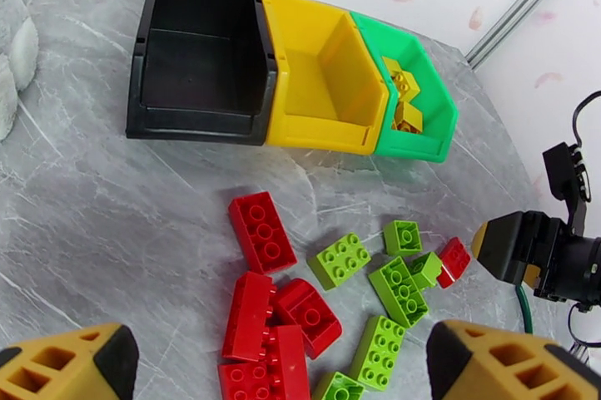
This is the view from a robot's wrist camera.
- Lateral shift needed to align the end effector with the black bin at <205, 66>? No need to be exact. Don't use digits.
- Three inches to the left
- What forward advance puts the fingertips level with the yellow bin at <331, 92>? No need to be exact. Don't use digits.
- Fourteen inches
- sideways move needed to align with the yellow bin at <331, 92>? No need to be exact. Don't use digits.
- Two inches to the right
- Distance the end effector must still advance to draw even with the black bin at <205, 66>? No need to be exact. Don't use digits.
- Twelve inches
